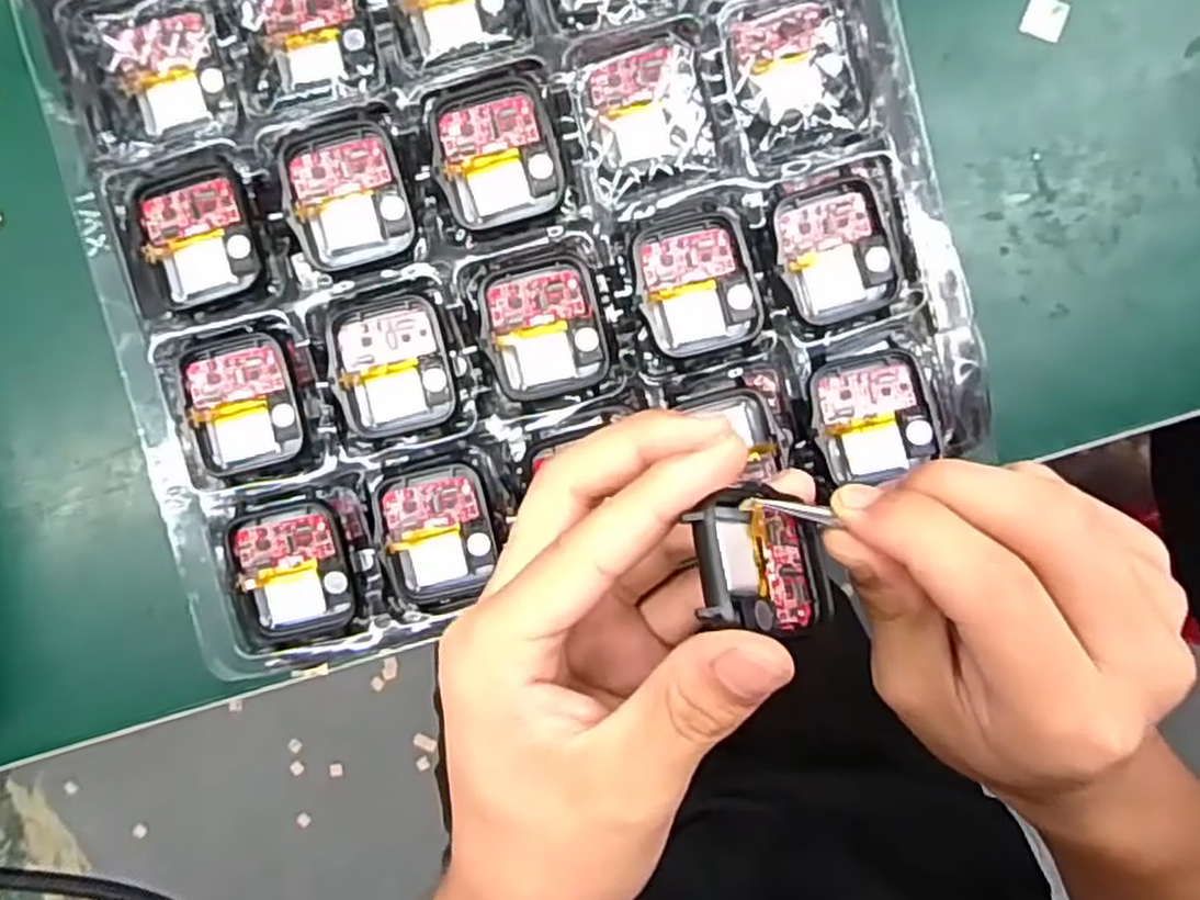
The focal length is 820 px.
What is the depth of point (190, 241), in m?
0.259
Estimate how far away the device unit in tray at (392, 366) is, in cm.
26.5
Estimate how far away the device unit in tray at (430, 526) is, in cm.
26.8
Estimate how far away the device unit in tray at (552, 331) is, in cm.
26.3
